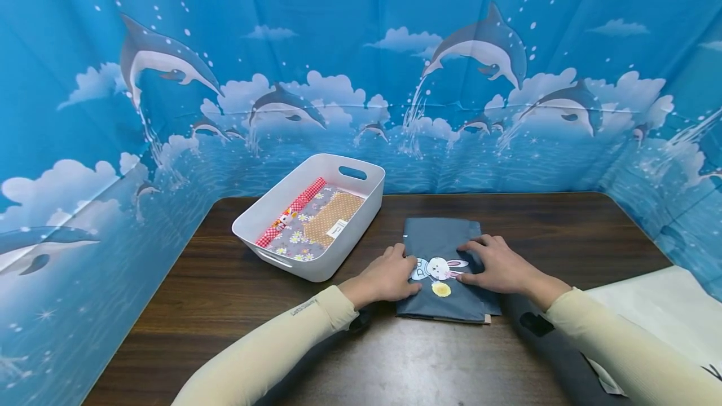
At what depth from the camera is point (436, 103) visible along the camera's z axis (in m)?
0.558

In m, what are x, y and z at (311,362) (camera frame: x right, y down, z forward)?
(-0.090, 0.281, 0.421)

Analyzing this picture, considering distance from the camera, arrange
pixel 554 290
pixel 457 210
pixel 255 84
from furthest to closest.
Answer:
pixel 457 210
pixel 255 84
pixel 554 290

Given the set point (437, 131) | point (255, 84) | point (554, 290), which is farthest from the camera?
point (437, 131)

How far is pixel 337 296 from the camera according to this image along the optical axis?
35.8 cm

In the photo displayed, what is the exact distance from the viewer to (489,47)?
18.23 inches

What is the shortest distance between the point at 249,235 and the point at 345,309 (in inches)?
11.72

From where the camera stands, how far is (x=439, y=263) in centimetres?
53.6

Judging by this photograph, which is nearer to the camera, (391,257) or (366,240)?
(391,257)

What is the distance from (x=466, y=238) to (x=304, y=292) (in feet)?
1.158

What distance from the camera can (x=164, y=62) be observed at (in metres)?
0.480

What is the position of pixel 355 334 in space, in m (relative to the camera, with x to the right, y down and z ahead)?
(-0.024, 0.253, 0.457)

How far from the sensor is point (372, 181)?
2.150ft

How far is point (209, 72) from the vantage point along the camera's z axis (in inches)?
19.78

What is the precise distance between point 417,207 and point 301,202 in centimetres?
30.4

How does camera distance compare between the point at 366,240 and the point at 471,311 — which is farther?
the point at 366,240

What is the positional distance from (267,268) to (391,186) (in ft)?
1.234

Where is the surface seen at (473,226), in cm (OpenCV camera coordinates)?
(22.9, 6.4, 59.1)

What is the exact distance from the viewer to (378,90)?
0.545 m

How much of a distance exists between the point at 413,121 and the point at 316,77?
0.224 m

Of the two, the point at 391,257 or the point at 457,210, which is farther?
the point at 457,210

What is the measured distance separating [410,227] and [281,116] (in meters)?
0.387

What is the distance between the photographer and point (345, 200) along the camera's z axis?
658 mm
